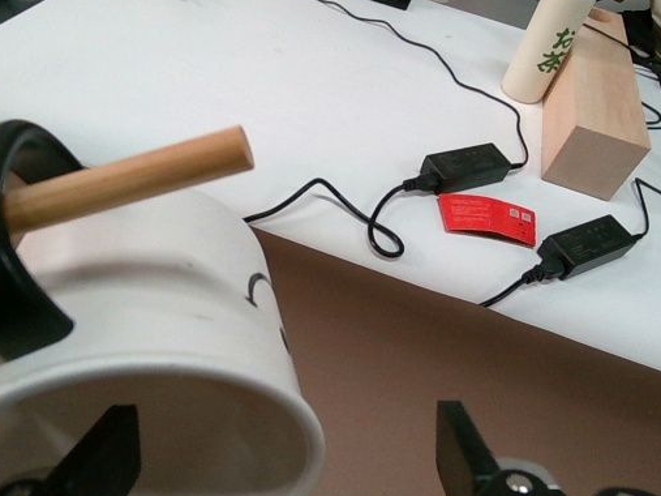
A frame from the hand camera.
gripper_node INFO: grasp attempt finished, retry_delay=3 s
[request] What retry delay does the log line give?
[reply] 3 s
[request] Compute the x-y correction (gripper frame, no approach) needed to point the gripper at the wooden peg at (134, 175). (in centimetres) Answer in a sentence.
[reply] Shift it 2.8 cm to the left and 7.7 cm up.
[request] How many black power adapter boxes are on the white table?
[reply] Two
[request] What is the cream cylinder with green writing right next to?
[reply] A wooden block
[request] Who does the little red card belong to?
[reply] I can't tell from the photo who owns it.
